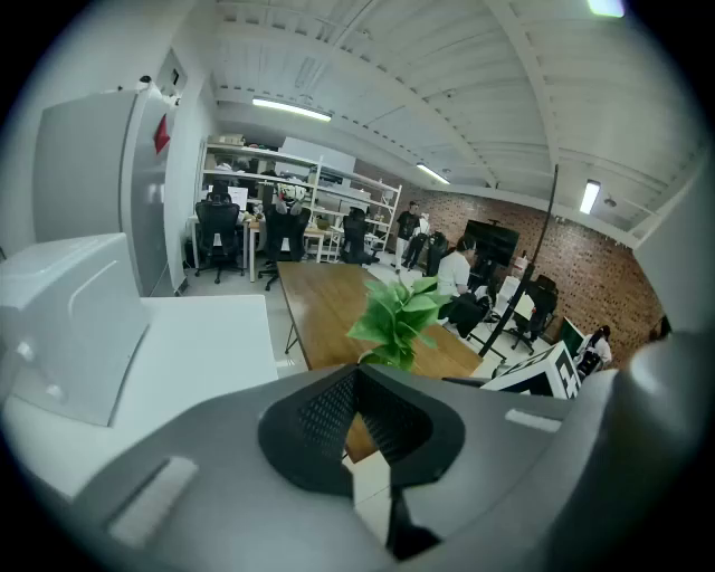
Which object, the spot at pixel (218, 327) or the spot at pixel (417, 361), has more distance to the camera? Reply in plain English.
Probably the spot at pixel (417, 361).

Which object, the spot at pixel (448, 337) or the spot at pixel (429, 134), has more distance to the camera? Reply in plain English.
Probably the spot at pixel (429, 134).

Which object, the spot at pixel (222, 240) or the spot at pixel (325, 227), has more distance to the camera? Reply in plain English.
Probably the spot at pixel (325, 227).

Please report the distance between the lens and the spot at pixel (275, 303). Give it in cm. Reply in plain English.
It's roughly 174 cm from the lens.

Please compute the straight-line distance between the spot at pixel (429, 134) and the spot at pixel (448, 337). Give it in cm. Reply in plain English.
379 cm

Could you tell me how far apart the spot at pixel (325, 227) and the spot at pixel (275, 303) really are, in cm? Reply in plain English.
About 207 cm apart.

